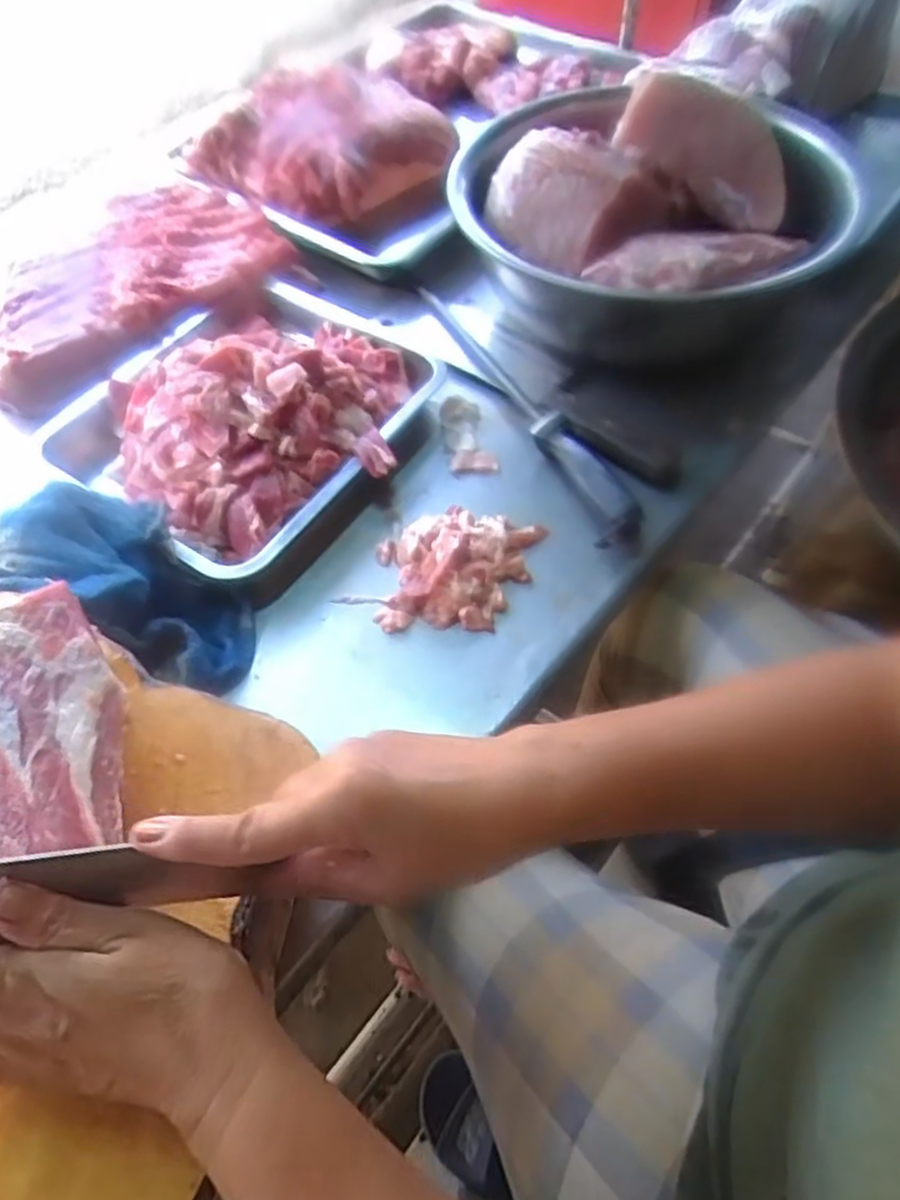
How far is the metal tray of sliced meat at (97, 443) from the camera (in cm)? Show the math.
Edge pixels: (378, 328), (174, 552)
Actual span ≈ 26.5 cm
Span in pixels = √((378 − 174)² + (552 − 328)²) = 303 px
Focal length ≈ 740 px
Distance = focal length × actual span ÷ span in pixels = 740 × 26.5 ÷ 303 = 64.7 cm
